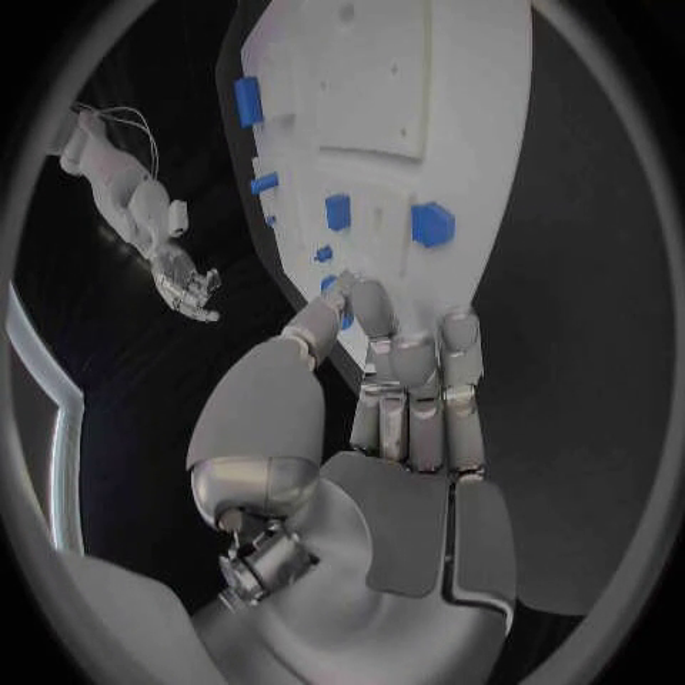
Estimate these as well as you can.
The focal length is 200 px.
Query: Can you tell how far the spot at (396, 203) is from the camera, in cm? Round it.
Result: 11
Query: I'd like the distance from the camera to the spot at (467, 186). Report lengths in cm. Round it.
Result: 8
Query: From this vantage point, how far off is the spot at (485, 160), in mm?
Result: 61
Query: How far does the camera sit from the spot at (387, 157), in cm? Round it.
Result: 10
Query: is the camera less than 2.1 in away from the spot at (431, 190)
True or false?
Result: false
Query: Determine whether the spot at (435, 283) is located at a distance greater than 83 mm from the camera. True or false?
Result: true
